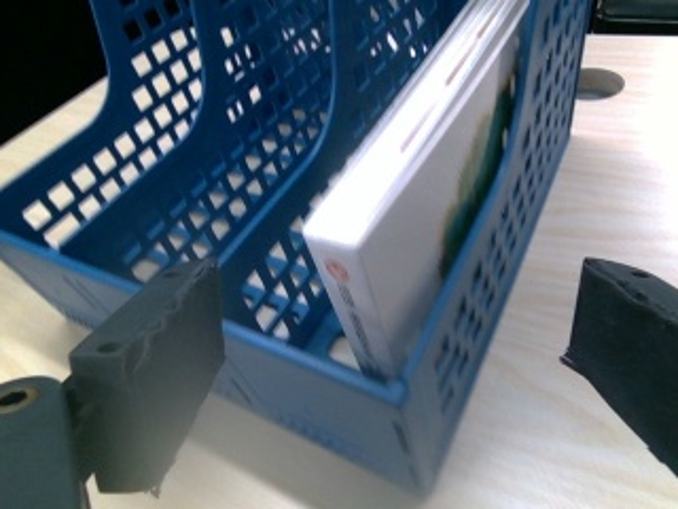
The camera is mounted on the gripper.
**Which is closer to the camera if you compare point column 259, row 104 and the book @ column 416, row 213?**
the book @ column 416, row 213

